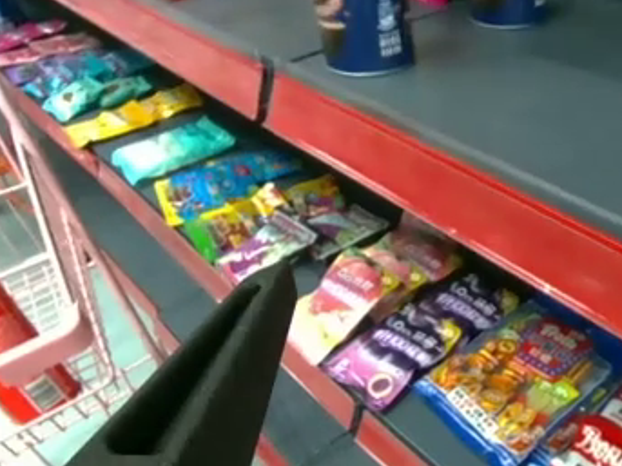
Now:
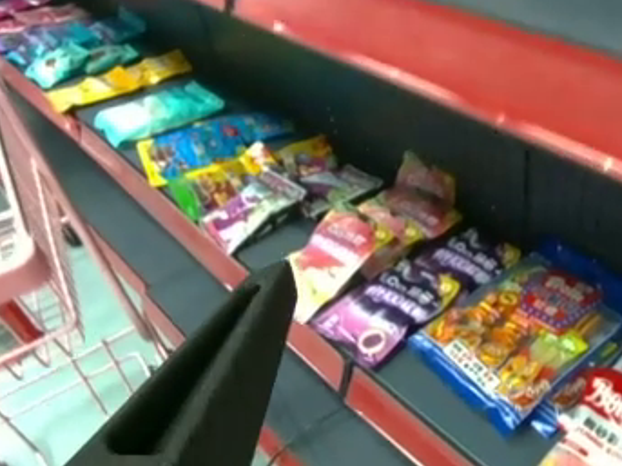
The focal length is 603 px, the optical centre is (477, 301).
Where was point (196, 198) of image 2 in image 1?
[212, 239]
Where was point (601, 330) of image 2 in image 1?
[591, 377]
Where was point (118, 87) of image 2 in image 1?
[133, 122]
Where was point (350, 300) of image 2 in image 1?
[359, 344]
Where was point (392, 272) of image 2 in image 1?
[398, 316]
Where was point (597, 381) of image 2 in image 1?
[587, 429]
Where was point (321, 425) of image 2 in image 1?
[328, 449]
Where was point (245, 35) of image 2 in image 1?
hidden
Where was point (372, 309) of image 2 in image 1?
[380, 353]
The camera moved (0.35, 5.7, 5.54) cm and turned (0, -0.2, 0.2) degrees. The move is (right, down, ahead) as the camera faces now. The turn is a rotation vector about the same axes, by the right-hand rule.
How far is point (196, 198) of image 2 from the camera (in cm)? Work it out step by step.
Same point in image 1: (212, 239)
Lens distortion: small
Without the rotation = (212, 239) rotated by (0, 0.2, -0.2) degrees = (214, 240)
Shift in y = 240 - 198 = 42 px
Pixels from centre = 240 - 301 = -61 px
Depth = (focal length * move down - pixels from centre * move ahead) / shift = (603 * 5.7 - (-61) * 5.54) / 42 = (3437.1 - (-337.94)) / 42 = 3775.04 / 42 = 89.9 cm
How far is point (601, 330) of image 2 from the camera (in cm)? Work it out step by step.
Same point in image 1: (591, 377)
Lens distortion: small
Without the rotation = (591, 377) rotated by (0, 0.2, -0.2) degrees = (593, 377)
Shift in y = 377 - 330 = 47 px
Pixels from centre = 377 - 301 = 76 px
Depth = (focal length * move down - pixels from centre * move ahead) / shift = (603 * 5.7 - 76 * 5.54) / 47 = (3437.1 - 421.04) / 47 = 3016.06 / 47 = 64.2 cm
